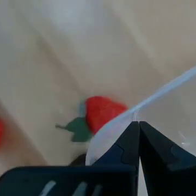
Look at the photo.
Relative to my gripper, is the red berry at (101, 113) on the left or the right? Left
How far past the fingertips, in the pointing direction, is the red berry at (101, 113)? 3.4 centimetres
